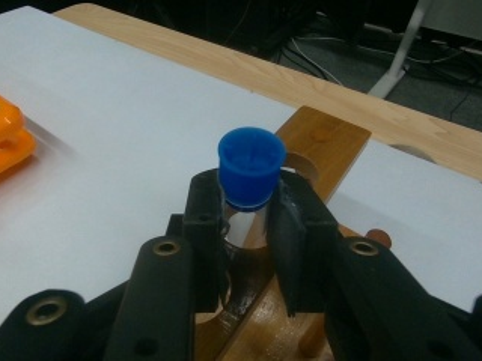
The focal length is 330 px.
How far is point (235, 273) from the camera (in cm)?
9.2
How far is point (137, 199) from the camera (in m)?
0.233
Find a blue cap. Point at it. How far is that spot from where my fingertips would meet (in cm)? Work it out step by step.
Where the fingertips would meet: pixel (239, 199), depth ~ 11.2 cm
Blue cap: pixel (250, 146), depth ~ 7.4 cm
Forward = object depth - fingertip depth = 7.4 - 11.2 = -3.8 cm
Right of the fingertips ~ 0.0 cm
Down from the fingertips ~ -1.4 cm
Straight-line distance = sqrt(forward**2 + right**2 + down**2) = sqrt((-3.8)**2 + 0.0**2 + (-1.4)**2) = 4.0 cm
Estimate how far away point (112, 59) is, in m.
0.371
